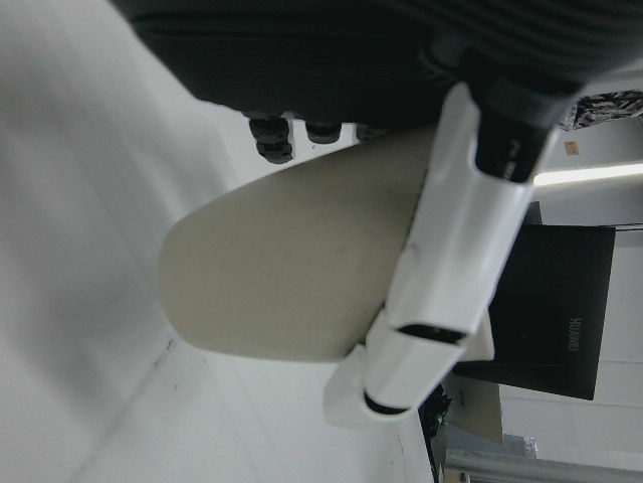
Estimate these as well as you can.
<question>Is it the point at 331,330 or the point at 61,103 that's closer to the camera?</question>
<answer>The point at 331,330.</answer>
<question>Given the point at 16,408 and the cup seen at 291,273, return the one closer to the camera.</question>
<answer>The cup seen at 291,273.</answer>
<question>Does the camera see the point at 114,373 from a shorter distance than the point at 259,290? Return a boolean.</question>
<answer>False</answer>
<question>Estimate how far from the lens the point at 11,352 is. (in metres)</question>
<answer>~0.179 m.</answer>
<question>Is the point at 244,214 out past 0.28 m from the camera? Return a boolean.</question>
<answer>False</answer>
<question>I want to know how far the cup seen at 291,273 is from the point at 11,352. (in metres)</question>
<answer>~0.132 m.</answer>
